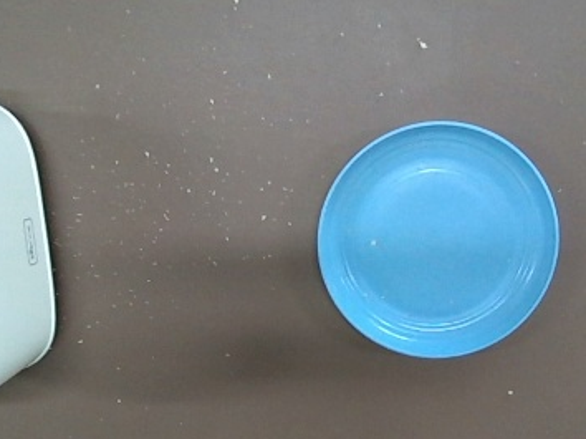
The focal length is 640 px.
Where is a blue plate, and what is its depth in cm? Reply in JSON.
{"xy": [439, 221], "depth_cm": 54.2}
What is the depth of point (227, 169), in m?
0.541
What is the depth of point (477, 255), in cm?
54.6
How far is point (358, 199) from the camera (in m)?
0.537
